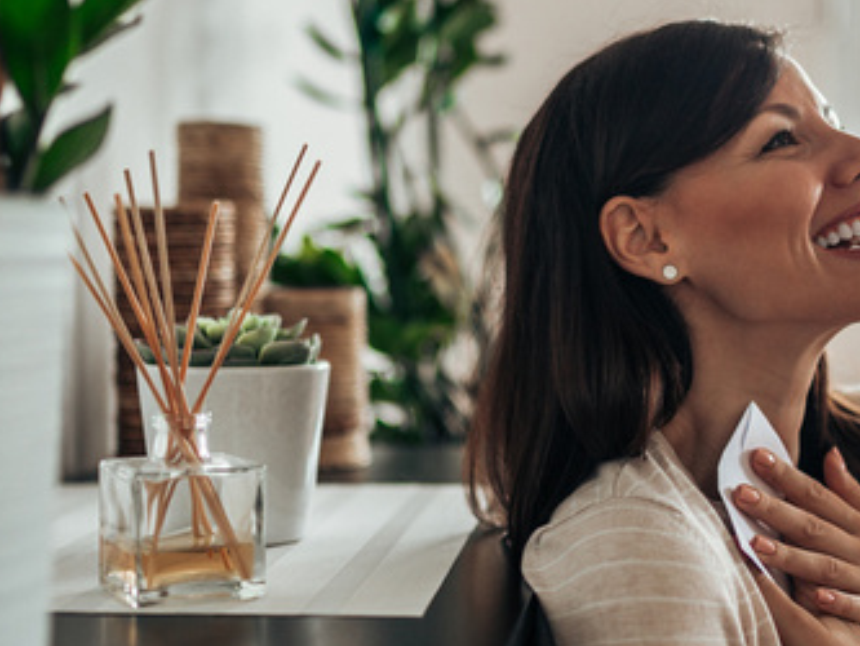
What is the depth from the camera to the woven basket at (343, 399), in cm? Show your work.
Edge pixels: (319, 287), (324, 473)
Real size parallel to the image plane: about 20.0 cm
Apparent size = sqrt((324 - 319)^2 + (473 - 287)^2) = 186 px
Focal length: about 1400 px
Depth = focal length * real size / apparent size = 1400 * 20.0 / 186 = 150.5 cm
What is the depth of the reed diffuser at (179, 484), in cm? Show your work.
Edge pixels: (303, 146), (242, 597)
Real size parallel to the image plane: about 27.0 cm
Apparent size = sqrt((303 - 242)^2 + (597 - 146)^2) = 455 px
Depth = focal length * real size / apparent size = 1400 * 27.0 / 455 = 83.1 cm
